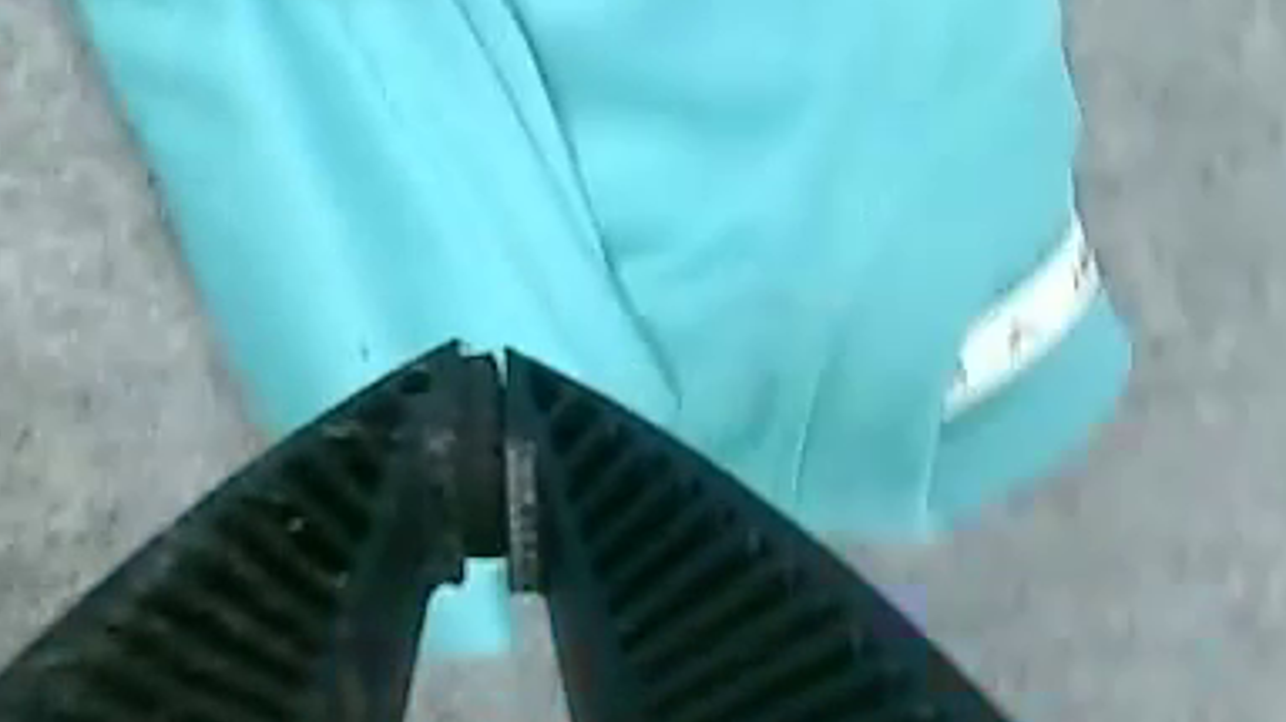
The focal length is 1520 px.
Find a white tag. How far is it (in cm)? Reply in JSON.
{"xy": [1055, 293], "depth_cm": 23.1}
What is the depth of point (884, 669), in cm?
9.3
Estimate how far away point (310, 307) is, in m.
0.235
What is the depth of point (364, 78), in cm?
22.5
